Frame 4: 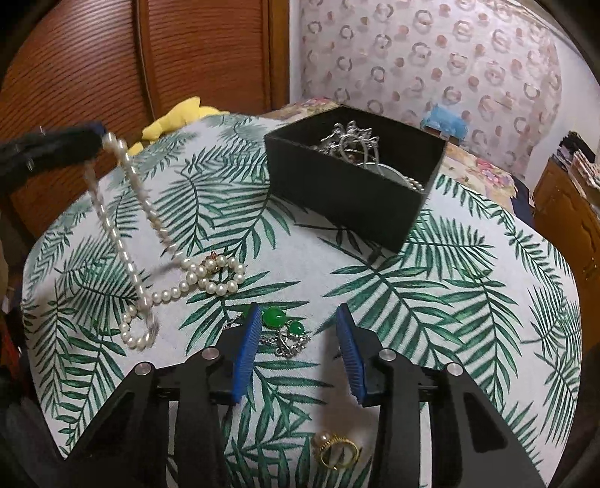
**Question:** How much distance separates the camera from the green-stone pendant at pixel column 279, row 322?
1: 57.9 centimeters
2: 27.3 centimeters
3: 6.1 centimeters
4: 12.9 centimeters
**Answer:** 4

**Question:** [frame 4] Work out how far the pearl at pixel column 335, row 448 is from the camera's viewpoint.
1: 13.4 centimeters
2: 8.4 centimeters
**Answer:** 2

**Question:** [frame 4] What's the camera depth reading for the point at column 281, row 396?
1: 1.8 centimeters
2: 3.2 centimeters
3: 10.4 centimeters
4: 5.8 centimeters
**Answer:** 3

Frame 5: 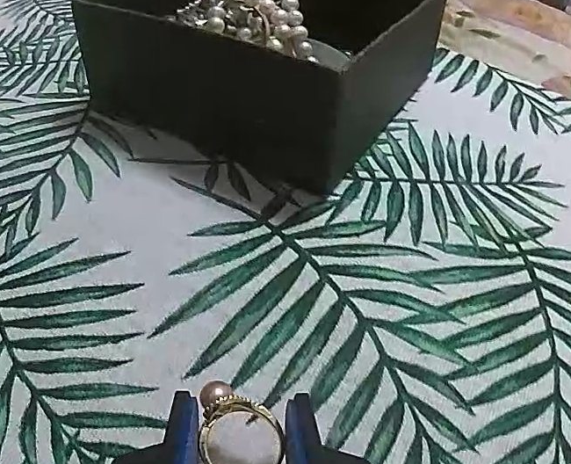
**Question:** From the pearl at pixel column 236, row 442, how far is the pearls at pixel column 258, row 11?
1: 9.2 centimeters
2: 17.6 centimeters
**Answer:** 2

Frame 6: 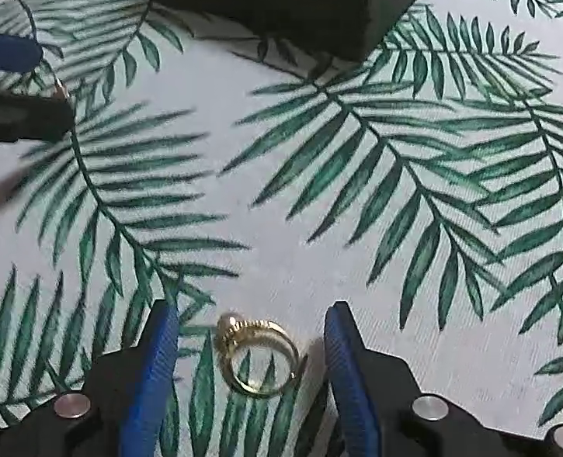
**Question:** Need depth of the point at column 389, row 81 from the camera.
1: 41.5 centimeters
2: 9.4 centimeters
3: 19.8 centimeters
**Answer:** 3

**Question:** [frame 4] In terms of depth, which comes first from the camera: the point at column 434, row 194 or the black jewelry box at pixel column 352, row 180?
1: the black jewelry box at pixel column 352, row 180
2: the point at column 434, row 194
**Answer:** 1

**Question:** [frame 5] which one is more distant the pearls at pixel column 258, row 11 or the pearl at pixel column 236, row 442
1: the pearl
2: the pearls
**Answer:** 2

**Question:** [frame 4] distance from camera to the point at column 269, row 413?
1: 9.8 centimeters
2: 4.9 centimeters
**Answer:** 1

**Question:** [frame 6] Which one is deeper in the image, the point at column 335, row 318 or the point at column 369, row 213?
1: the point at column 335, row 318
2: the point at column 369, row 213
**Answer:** 2

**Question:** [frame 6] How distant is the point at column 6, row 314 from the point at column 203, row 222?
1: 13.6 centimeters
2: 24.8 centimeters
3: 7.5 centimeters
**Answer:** 3

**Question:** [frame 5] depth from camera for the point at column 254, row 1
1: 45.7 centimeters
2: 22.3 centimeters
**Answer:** 2

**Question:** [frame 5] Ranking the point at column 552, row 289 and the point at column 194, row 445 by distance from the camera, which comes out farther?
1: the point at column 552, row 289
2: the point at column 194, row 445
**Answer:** 1

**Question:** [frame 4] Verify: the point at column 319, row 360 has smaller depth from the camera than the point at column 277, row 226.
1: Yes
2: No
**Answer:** 1

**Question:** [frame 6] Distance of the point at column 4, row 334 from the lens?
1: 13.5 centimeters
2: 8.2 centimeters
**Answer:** 1

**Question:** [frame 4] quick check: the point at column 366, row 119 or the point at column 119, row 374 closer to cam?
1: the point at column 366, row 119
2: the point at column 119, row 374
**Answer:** 2

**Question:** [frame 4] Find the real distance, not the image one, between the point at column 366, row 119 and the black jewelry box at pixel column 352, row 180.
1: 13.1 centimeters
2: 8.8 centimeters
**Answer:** 1

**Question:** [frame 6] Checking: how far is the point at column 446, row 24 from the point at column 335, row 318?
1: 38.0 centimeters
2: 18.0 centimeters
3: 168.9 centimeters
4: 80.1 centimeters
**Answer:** 2

